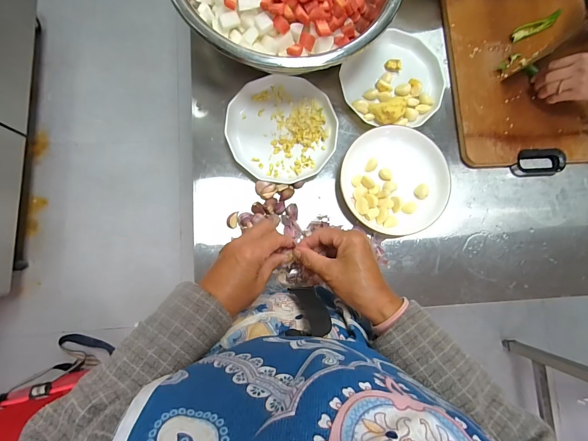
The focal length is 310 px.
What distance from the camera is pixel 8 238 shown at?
1070 mm

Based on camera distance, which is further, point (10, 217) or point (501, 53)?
point (10, 217)

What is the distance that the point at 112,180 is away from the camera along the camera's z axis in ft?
4.363

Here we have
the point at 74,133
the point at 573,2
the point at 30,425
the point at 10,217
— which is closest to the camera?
the point at 30,425

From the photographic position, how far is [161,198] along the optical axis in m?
1.367

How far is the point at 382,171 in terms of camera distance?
583 millimetres

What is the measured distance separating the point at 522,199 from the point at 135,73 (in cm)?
144.7

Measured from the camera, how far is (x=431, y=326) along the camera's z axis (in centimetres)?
33.5

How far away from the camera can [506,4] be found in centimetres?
63.4

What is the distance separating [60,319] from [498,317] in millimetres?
1838

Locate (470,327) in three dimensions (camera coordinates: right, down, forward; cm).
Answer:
(78.0, 47.5, 137.8)

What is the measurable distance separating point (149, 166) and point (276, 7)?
1030 millimetres

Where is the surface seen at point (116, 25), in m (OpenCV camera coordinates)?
(-0.732, -0.804, 1.289)

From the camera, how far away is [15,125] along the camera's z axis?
1.112 metres

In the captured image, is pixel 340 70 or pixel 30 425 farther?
pixel 340 70

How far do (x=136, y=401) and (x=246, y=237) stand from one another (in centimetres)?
21.2

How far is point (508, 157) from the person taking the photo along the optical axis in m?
0.598

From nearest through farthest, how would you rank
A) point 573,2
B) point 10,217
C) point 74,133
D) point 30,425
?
point 30,425 → point 573,2 → point 10,217 → point 74,133

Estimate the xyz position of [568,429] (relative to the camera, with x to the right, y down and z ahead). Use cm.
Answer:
(116.2, 88.5, 132.4)

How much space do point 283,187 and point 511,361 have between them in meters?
1.390

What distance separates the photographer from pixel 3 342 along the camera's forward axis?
1.172 metres

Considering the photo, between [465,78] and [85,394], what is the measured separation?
0.753 metres

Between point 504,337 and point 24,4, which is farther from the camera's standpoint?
point 504,337
